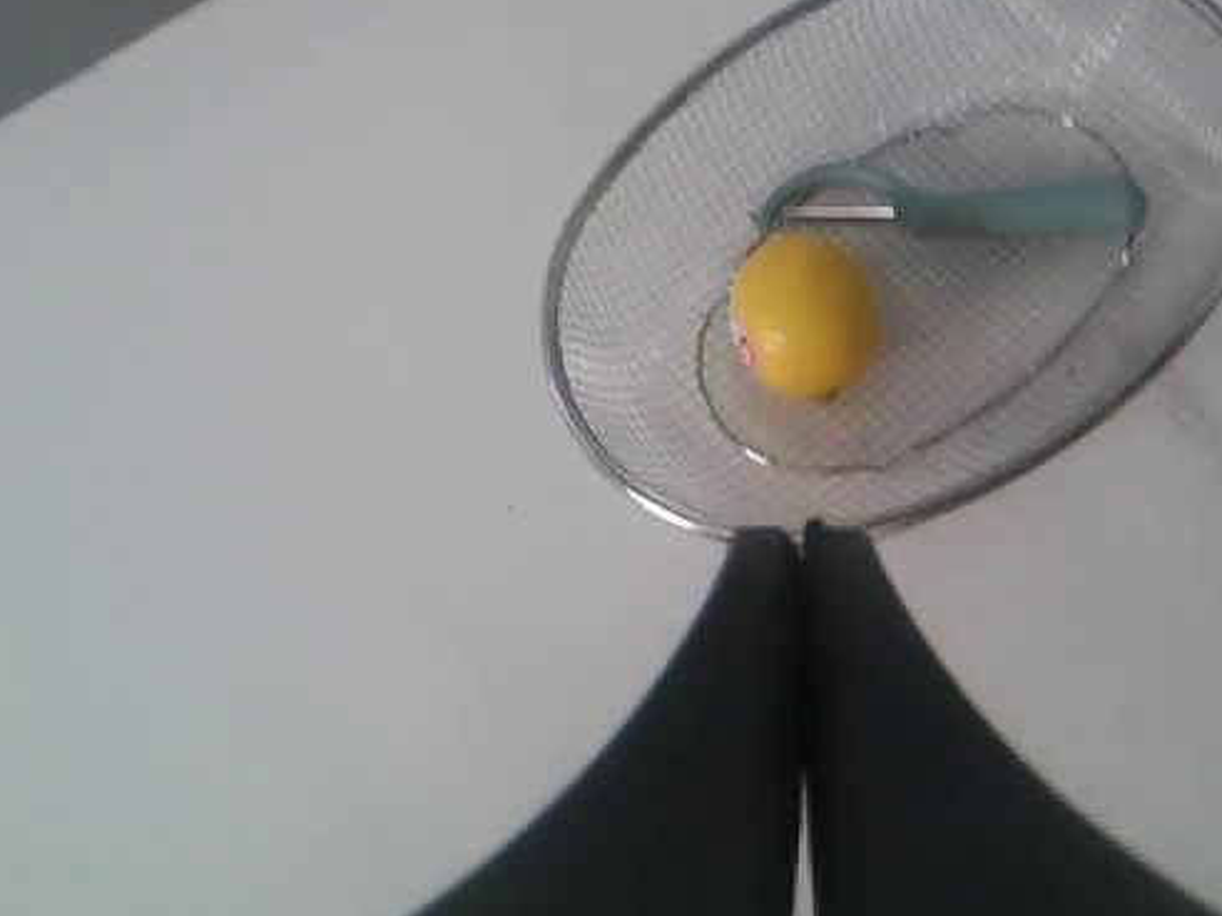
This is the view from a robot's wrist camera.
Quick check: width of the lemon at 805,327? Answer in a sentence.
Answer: It measures about 0.055 m.
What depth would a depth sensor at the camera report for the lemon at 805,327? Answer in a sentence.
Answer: That's 0.455 m.
